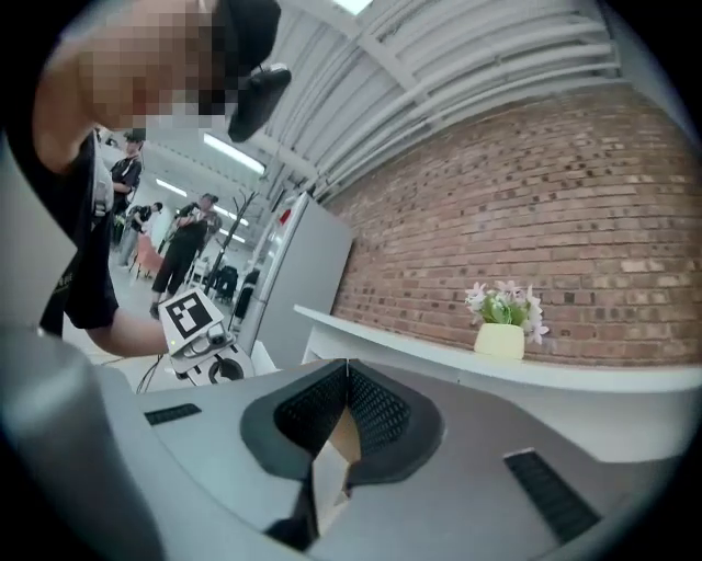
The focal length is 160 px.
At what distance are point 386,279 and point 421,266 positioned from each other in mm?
254

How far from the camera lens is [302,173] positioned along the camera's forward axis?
8.107 ft

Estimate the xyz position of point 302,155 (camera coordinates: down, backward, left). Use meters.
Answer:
(-2.038, -2.297, 0.781)

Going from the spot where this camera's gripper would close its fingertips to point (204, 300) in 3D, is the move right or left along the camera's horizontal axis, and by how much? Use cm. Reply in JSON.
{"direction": "left", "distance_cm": 21.5}

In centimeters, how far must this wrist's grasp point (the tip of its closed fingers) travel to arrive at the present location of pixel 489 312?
44.3

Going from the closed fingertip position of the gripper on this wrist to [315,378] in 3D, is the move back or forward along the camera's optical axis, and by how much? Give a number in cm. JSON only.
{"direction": "back", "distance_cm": 2.5}

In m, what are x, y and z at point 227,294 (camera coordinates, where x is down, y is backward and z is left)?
(0.429, -4.108, 3.483)

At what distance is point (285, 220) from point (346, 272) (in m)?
0.683

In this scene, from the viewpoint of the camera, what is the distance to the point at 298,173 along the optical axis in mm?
2767

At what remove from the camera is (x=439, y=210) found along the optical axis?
3.035 feet

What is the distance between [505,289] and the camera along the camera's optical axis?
0.365 metres

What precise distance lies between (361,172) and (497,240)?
1947mm

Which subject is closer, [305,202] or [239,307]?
[305,202]

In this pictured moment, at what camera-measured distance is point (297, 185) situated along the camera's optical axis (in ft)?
9.769

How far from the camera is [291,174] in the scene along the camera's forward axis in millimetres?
2820

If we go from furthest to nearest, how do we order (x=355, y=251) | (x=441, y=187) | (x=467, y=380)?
(x=355, y=251) > (x=441, y=187) > (x=467, y=380)

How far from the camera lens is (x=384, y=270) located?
1129mm

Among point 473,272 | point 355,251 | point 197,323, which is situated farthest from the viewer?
point 355,251

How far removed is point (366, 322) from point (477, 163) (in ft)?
4.198

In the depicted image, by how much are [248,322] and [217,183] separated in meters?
4.373

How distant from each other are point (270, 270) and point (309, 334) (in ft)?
1.823

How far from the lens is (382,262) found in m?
1.172

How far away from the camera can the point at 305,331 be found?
3.885ft

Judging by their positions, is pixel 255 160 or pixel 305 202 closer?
pixel 305 202

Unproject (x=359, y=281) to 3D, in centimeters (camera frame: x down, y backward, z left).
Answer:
(1.5, -129.5, -7.3)

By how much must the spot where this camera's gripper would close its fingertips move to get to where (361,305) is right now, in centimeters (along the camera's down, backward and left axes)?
(13.3, -106.8, -8.9)

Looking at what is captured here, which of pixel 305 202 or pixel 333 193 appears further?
pixel 333 193
